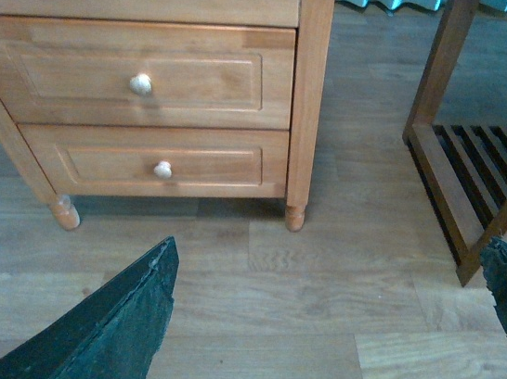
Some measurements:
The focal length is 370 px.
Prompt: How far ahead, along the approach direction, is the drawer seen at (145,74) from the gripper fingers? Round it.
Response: Approximately 14 in.

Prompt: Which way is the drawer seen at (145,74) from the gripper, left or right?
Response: Left, no doubt.

